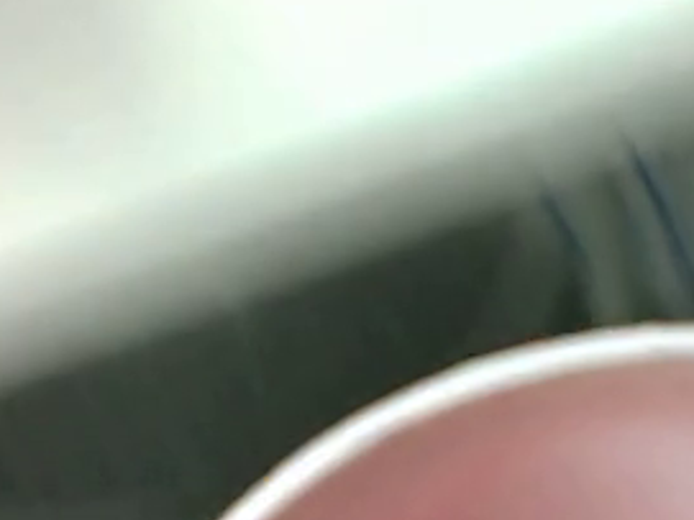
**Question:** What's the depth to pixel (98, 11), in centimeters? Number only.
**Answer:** 58.4

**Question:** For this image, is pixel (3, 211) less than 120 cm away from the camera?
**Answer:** Yes

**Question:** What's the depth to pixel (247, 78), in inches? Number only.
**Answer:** 22.0

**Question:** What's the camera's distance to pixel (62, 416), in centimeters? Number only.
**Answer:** 59.3

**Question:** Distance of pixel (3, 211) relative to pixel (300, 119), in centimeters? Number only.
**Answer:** 11.7

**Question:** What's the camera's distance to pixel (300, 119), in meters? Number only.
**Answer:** 0.547

